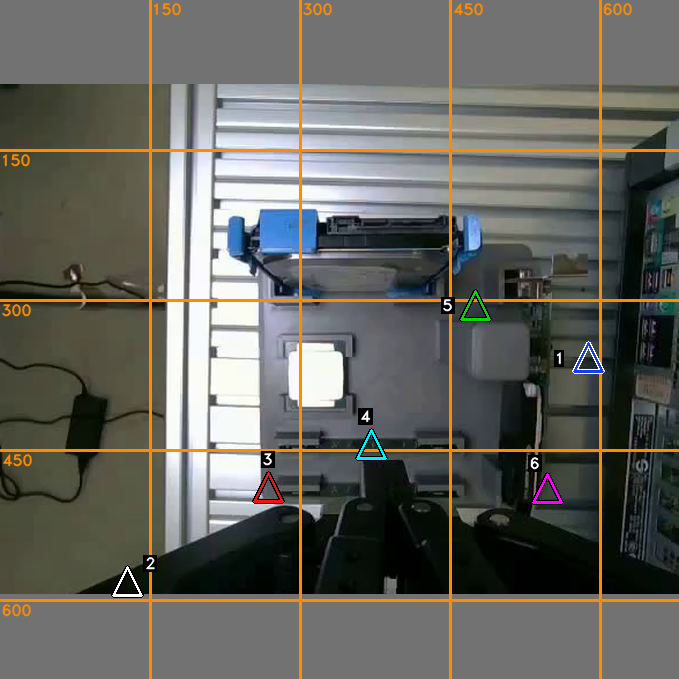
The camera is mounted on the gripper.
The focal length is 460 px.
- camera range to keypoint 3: 366 mm
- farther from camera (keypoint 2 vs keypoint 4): Keypoint 4
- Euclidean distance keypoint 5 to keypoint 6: 163 mm
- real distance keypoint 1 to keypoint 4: 189 mm
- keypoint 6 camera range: 368 mm
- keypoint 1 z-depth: 363 mm
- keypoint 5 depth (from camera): 354 mm
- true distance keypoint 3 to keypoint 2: 299 mm
